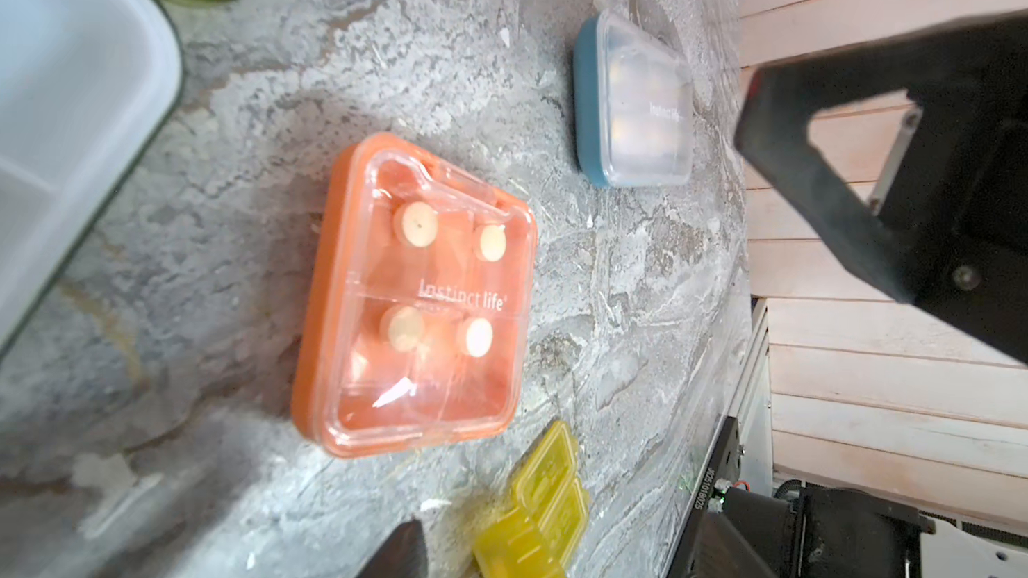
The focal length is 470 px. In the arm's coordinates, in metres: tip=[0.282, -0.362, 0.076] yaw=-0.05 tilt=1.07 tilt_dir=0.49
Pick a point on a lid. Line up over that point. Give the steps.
Lid: pixel (412, 352)
Going straight down, the gripper lands at: (375, 469)
Gap right in the image ≈ -0.003 m
Gap up in the image ≈ 0.031 m
Image right, in the arm's axes = (cos(yaw), sin(yaw)) = (cos(-0.05), sin(-0.05)) = (0.999, -0.050)
Image up, in the arm's axes = (-sin(yaw), cos(yaw)) = (0.050, 0.999)
Move = gap right × image right + gap up × image up = -0.003 × (0.999, -0.050) + 0.031 × (0.050, 0.999) = (-0.001, 0.031) m
Target = tip + move = (0.282, -0.362) + (-0.001, 0.031) = (0.281, -0.331) m
Length of the move = √((-0.001)² + 0.031²) = 0.031 m
Lined up before the move (within 0.02 m)? 0.031 ≥ 0.02, so no
